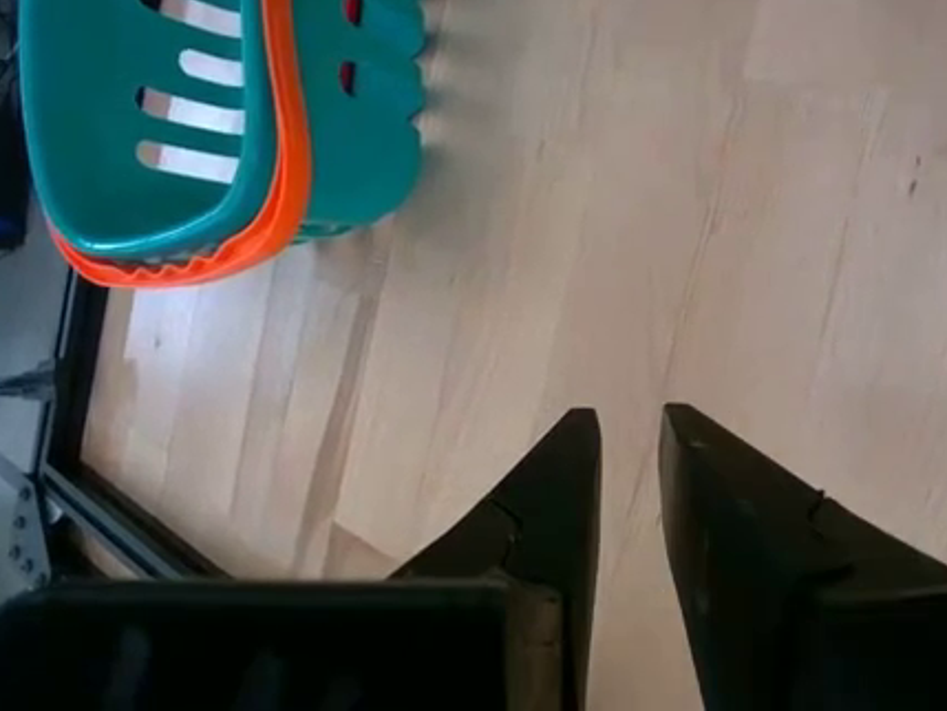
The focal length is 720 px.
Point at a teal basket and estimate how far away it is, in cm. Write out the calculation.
Pixel: (107, 47)
Opposite edges: (23, 89), (422, 89)
Size in the image = 422 - 23 = 399 px
Physical size ≈ 16.9 cm
Distance = focal length × physical size / size in the image = 720 × 16.9 / 399 = 30.5 cm
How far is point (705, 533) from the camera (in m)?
0.080
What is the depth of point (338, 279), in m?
0.340
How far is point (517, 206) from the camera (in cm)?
28.5
